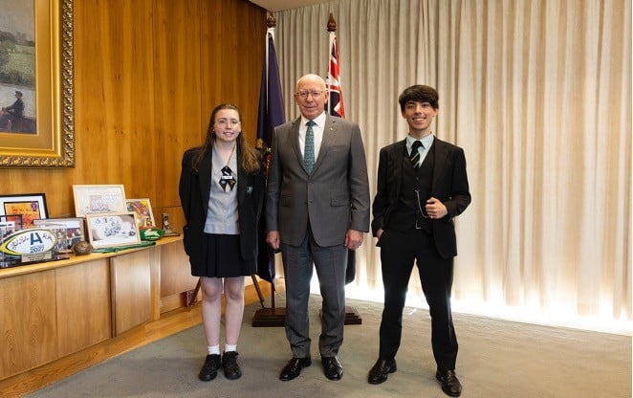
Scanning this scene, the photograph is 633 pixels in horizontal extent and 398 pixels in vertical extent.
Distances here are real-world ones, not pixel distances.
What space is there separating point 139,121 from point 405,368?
2.60 meters

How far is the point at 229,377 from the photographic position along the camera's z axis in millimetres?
2461

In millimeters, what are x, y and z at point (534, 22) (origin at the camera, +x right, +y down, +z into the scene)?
(1689, -1370, 3553)

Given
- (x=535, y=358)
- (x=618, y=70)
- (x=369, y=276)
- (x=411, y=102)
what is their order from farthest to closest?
(x=369, y=276) > (x=618, y=70) > (x=535, y=358) > (x=411, y=102)

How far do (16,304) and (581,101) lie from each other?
388 centimetres

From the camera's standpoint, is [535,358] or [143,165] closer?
[535,358]

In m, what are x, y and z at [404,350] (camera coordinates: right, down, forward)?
(0.56, 0.96, 2.88)

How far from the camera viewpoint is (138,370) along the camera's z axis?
260 centimetres

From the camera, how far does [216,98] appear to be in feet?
13.9

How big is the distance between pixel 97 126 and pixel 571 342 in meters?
3.55

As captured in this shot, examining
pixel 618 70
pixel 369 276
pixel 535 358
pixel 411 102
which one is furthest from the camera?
pixel 369 276

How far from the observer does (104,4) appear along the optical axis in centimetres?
322

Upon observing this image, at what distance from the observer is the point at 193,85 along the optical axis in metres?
3.99

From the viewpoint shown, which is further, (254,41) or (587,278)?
(254,41)

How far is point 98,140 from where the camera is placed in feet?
10.6

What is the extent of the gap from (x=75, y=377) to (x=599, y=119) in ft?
12.6

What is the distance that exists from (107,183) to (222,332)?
1.35 m

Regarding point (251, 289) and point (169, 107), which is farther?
point (251, 289)

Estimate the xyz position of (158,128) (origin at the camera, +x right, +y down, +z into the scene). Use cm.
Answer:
(-127, -56, 368)

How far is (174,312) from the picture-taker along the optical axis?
3.71 metres

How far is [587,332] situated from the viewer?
3244mm

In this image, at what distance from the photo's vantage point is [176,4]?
3809 millimetres

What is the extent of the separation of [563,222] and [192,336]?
9.51 ft
